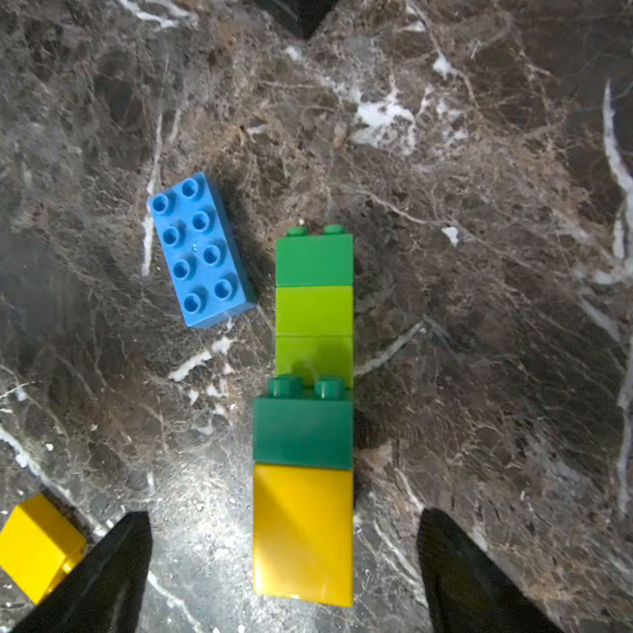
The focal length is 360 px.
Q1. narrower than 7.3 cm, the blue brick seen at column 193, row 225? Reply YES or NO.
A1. YES

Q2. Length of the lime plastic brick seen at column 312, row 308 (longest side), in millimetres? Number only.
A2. 31

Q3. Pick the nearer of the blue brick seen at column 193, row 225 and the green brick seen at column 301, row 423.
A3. green brick

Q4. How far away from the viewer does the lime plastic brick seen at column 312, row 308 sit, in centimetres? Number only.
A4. 14.4

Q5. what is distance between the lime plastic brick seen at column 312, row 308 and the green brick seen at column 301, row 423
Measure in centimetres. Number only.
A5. 4.7

